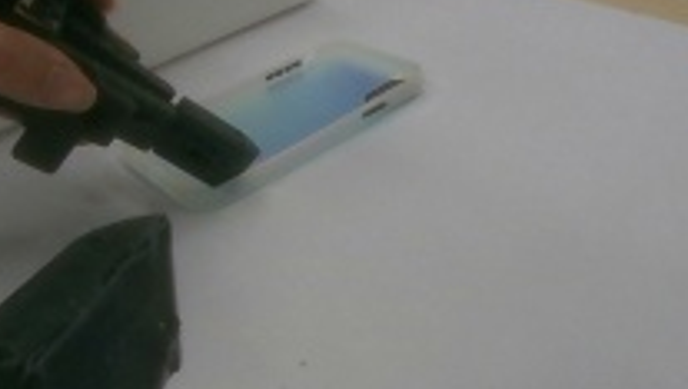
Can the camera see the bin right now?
no
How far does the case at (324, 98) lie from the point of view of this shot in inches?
Roughly 15.2 inches.
